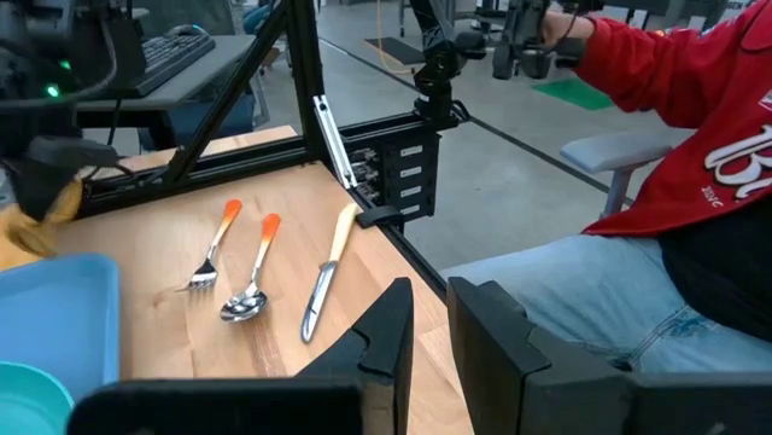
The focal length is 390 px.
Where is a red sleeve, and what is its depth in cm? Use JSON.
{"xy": [664, 73], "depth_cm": 61.4}
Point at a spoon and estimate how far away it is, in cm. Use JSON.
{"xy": [243, 307], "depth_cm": 37.4}
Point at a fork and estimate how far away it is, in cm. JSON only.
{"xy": [205, 276], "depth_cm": 41.9}
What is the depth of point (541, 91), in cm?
333.5
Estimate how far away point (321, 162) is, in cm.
62.8
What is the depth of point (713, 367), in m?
0.514
